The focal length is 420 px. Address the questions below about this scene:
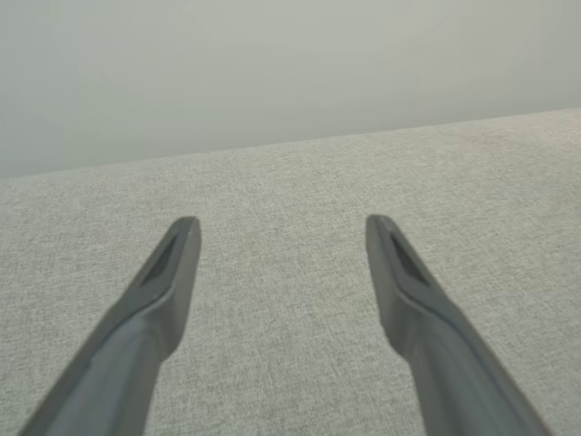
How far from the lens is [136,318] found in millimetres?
71

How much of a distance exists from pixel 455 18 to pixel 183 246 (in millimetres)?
621

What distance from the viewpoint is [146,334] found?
0.237ft

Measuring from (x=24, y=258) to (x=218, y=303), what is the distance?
125 mm

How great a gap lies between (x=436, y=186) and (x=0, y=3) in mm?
501

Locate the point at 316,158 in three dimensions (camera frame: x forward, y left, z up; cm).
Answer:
(35.9, -2.2, 5.1)

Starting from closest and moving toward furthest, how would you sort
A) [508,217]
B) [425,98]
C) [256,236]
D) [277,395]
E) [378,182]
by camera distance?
[277,395]
[256,236]
[508,217]
[378,182]
[425,98]

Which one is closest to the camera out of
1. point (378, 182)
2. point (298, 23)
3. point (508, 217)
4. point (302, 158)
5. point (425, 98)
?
point (508, 217)

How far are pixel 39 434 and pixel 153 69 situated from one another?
0.538 metres

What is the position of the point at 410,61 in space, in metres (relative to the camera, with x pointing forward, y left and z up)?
(0.604, -0.173, 0.227)

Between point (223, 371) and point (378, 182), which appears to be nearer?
point (223, 371)

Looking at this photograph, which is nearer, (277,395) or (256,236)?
(277,395)

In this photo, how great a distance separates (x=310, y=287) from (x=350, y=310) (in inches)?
0.96

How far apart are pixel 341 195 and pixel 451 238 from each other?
0.079m

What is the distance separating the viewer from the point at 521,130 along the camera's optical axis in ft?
1.407

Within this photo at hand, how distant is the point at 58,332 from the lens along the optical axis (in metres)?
0.198

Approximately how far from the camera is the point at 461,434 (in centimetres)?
6.4

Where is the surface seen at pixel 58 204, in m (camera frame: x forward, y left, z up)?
(0.290, 0.167, 0.010)

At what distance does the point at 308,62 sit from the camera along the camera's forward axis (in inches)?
22.34

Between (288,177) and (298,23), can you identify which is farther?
(298,23)

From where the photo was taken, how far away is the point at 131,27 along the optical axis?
0.484m

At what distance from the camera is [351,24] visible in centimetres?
54.9

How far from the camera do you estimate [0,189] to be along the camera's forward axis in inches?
12.22
